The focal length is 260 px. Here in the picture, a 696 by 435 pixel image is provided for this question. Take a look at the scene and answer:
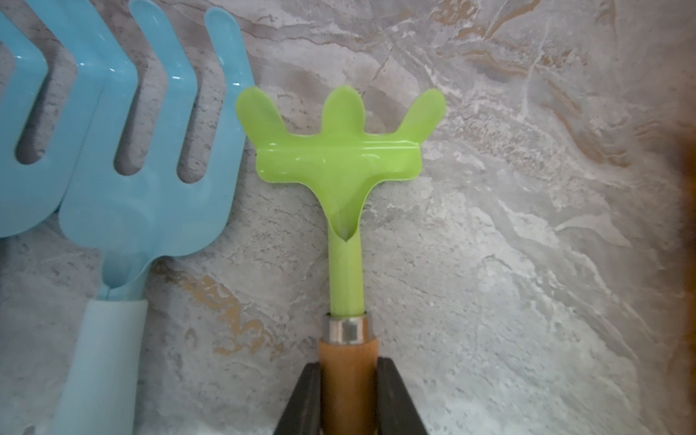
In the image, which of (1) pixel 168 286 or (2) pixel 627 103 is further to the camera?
(2) pixel 627 103

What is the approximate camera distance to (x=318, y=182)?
0.109 meters

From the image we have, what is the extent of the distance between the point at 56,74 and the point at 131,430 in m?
0.146

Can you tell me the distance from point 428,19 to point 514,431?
0.604 ft

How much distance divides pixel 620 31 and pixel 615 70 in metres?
0.023

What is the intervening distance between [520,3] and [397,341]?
17.5 cm

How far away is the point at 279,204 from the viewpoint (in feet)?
0.384

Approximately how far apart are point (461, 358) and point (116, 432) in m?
0.129

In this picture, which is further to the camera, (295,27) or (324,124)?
(295,27)

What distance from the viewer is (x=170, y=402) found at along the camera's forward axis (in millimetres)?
102

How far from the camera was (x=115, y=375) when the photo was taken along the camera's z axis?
0.088m

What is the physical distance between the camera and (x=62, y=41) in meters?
0.110

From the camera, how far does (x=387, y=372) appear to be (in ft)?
0.271

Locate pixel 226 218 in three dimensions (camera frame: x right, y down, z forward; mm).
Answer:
(-49, 1, 107)

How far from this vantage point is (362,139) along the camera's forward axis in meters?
0.106

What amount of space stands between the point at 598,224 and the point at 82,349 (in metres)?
0.216

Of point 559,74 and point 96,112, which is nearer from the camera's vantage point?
point 96,112

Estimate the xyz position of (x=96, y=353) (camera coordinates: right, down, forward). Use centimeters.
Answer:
(-8.4, 4.3, 8.8)

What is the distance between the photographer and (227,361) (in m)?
0.106

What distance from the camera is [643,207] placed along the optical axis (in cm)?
12.8

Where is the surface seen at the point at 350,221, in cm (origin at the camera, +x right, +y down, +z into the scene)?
(0.1, 0.1, 10.4)
